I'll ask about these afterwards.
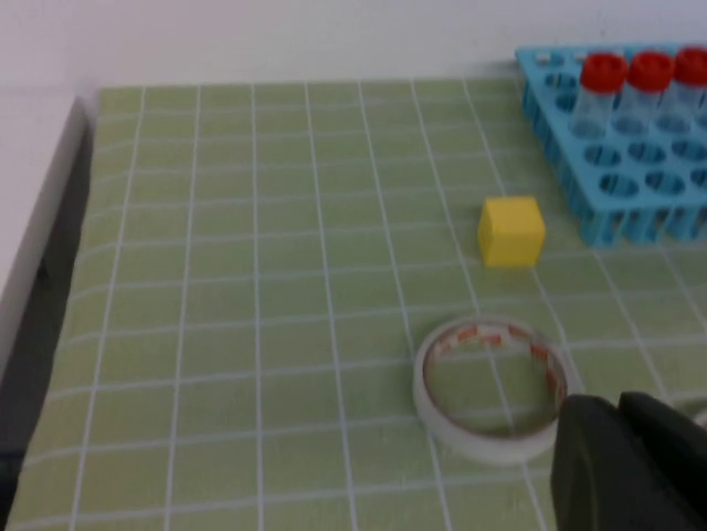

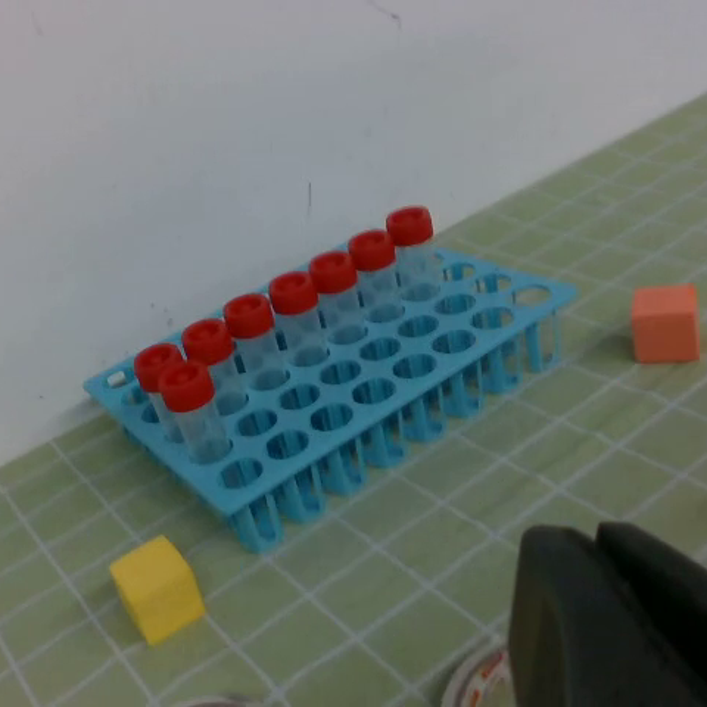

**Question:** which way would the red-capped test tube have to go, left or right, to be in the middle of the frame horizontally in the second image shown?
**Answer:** right

